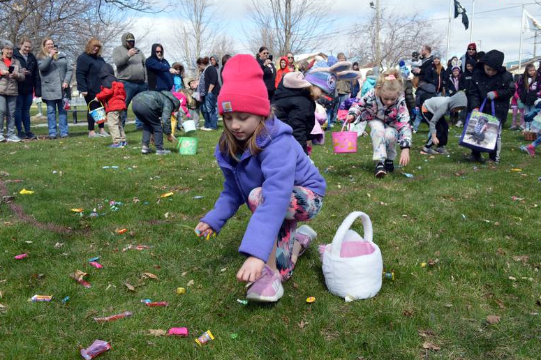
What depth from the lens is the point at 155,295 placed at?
320 centimetres

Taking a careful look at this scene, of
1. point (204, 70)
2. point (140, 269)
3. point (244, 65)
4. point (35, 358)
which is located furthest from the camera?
point (204, 70)

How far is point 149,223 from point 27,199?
1.92 meters

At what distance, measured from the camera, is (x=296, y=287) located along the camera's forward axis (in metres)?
3.34

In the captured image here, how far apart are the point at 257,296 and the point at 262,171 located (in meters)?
0.87

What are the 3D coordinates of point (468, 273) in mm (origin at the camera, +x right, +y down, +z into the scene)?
(1617, 768, 3477)

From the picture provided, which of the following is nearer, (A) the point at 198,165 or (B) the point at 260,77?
(B) the point at 260,77

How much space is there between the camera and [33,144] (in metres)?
10.4

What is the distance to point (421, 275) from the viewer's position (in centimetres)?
344

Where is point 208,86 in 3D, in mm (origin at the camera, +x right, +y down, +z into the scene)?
(-2041, -3063, 14006)

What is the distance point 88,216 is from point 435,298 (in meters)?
3.79

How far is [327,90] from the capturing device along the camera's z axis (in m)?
5.54

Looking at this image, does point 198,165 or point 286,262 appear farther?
point 198,165

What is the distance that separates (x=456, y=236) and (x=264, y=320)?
8.01ft

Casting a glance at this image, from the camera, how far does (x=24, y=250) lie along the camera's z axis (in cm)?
395

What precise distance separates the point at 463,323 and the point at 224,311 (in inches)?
63.6

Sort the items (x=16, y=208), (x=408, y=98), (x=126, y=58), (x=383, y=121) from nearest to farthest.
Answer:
(x=16, y=208), (x=383, y=121), (x=408, y=98), (x=126, y=58)

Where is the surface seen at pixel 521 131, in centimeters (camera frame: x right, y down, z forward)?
(813, -157, 1378)

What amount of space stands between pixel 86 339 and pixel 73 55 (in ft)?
80.3

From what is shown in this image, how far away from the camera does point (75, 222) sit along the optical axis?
4715 millimetres

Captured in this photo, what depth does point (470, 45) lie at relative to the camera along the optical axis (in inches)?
543

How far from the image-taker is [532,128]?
9696mm

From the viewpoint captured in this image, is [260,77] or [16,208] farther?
[16,208]
